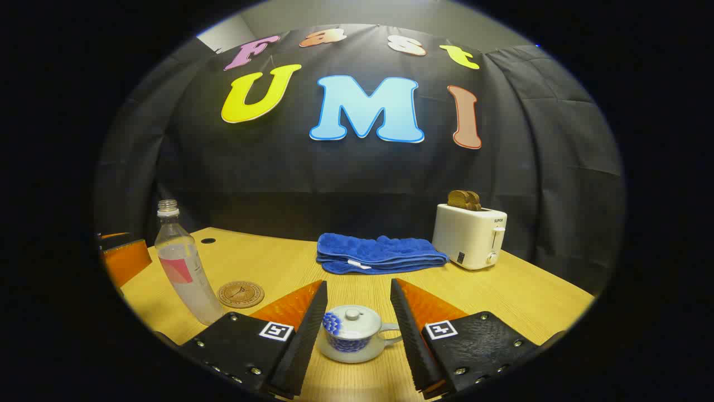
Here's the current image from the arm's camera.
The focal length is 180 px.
(1) Could you estimate how far the spot at pixel (303, 215) is from the camera?
Solution: Approximately 56.4 cm.
(2) Please determine how far apart the spot at pixel (277, 205) and the spot at pixel (374, 82) are.
Solution: Around 61.2 cm, point to point.
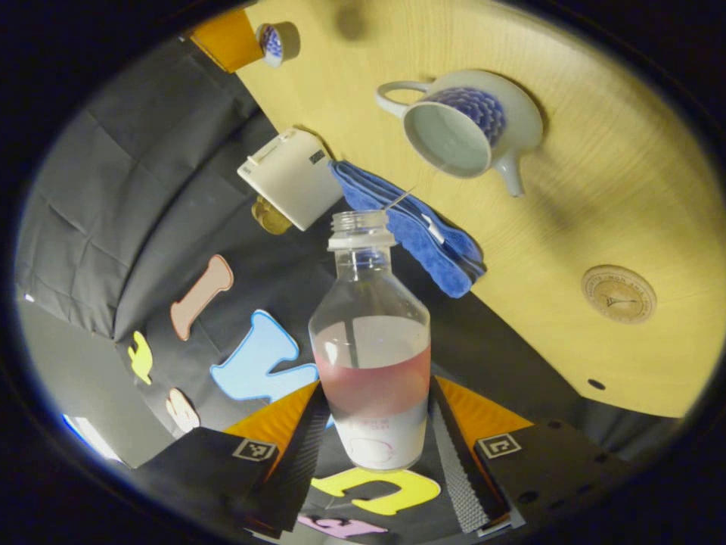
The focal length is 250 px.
(3) Could you estimate how far the spot at pixel (267, 209) is from the camera?
Solution: Approximately 53.1 cm.
(4) Please determine how far apart the spot at pixel (193, 272) and the spot at pixel (491, 243) are.
Solution: Around 81.3 cm, point to point.
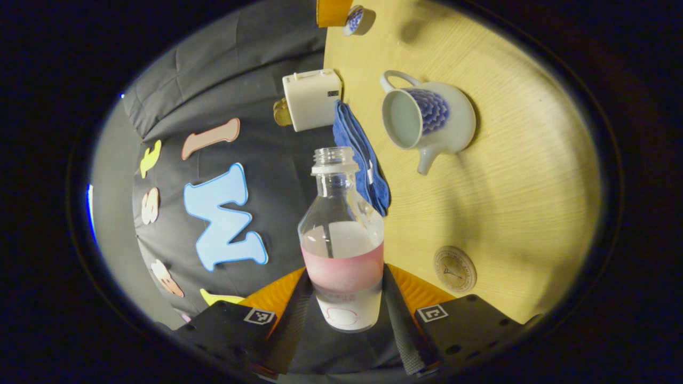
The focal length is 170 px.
(5) Could you estimate how far the spot at pixel (426, 257) is from the camera?
Solution: Approximately 29.3 cm.
(6) Please determine how far apart the spot at pixel (332, 114) and the spot at pixel (324, 215) are.
Solution: Around 53.6 cm, point to point.
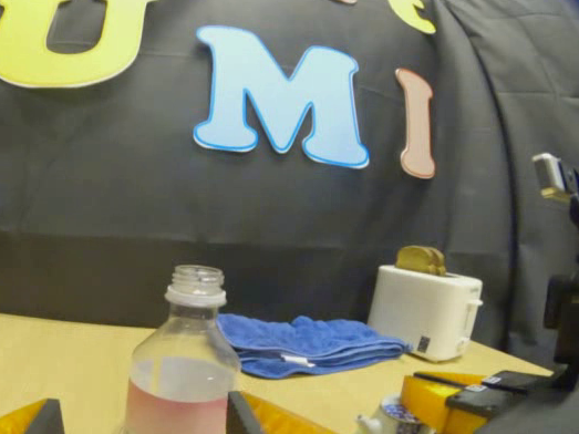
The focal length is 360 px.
(7) Could you estimate how far the spot at pixel (326, 199) is from the camera?
Solution: Approximately 73.0 cm.
(8) Please determine how far apart the spot at pixel (173, 113) and the spot at pixel (402, 414) are.
Solution: Around 61.2 cm, point to point.
